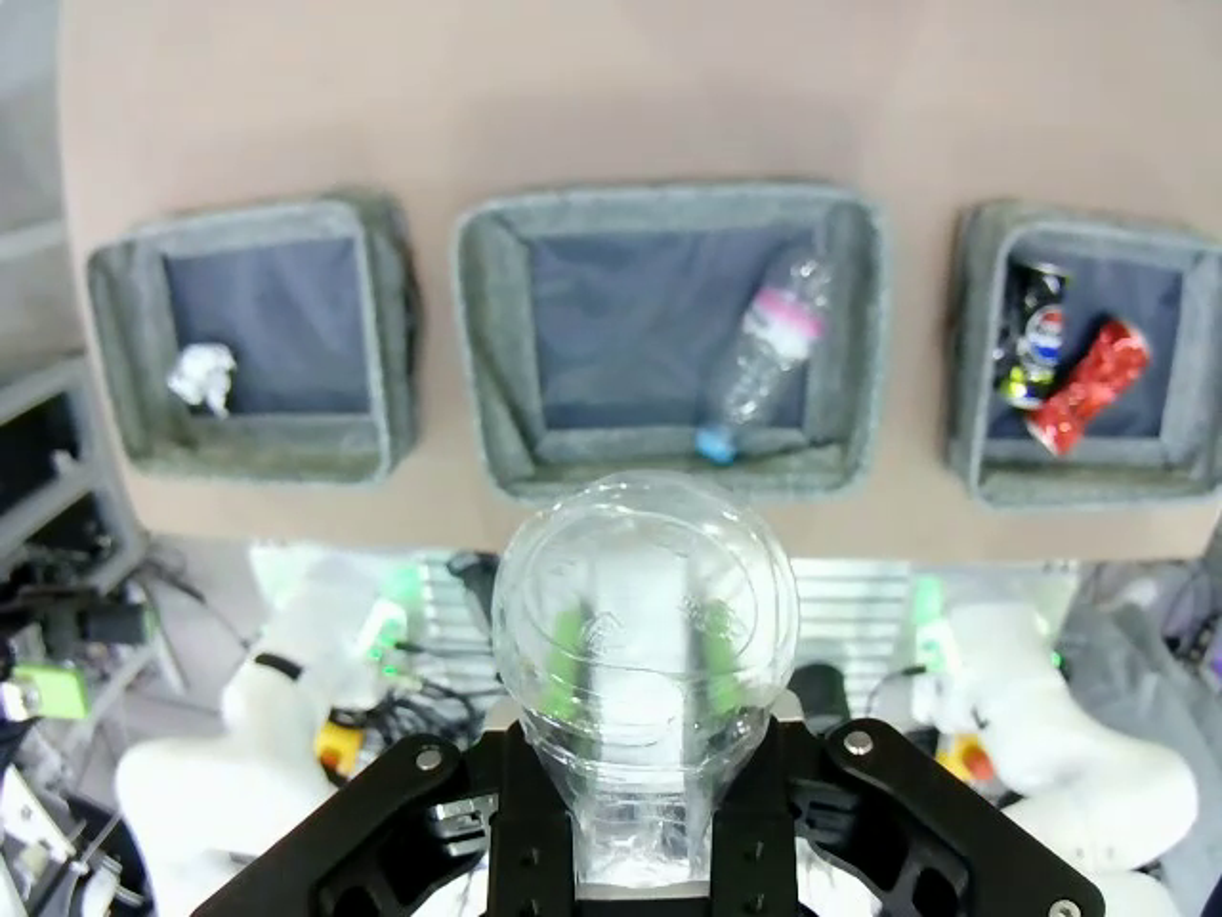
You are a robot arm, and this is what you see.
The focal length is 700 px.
(1) Would you mind estimating how wide the bottle at <787, 314> is in metres? Answer in JSON.
Solution: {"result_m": 0.048}
(2) how long is the bottle at <787, 314>
(in metres) Answer in JSON.
Solution: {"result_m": 0.174}
(3) Give me the direct distance from the bottle at <787, 314> to the crushed red can at <1117, 358>. (in metres) Answer in JSON.
Solution: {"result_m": 0.285}
